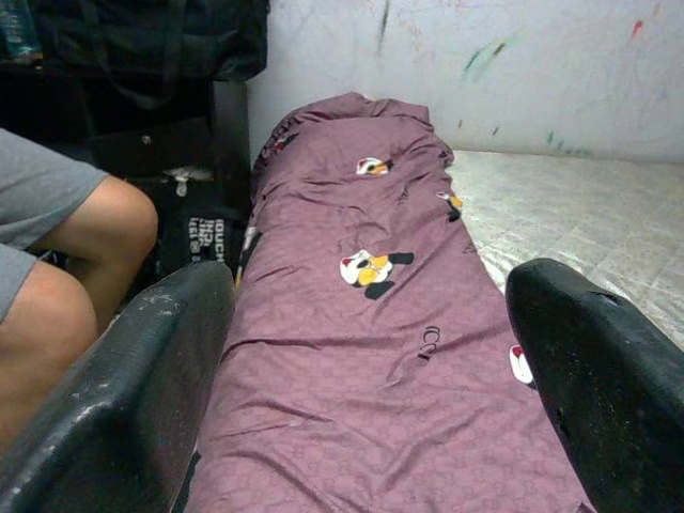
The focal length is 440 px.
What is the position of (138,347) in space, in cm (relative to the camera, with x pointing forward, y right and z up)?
(6.1, -2.9, -1.3)

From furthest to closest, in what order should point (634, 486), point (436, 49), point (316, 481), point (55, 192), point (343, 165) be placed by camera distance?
point (436, 49)
point (343, 165)
point (55, 192)
point (316, 481)
point (634, 486)

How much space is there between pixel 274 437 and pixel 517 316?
444 mm

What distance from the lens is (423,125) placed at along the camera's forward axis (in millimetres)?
1259

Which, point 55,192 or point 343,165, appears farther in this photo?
point 343,165

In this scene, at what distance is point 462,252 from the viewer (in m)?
0.818

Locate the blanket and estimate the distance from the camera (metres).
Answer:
(374,278), 0.740 metres

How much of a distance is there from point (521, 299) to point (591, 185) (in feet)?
4.283

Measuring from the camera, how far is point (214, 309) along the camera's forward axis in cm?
9.1

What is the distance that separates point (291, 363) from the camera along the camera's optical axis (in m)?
0.572

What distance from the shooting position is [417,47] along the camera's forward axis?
1247 millimetres

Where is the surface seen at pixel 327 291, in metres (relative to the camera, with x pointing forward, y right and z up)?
(0.709, -0.028, -0.059)

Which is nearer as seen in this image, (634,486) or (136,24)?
(634,486)

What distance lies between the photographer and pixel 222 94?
1010 millimetres

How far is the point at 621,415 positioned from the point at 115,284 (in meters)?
0.797

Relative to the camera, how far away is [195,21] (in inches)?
33.30

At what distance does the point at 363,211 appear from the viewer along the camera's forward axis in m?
0.907

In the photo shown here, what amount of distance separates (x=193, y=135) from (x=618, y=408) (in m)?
1.058
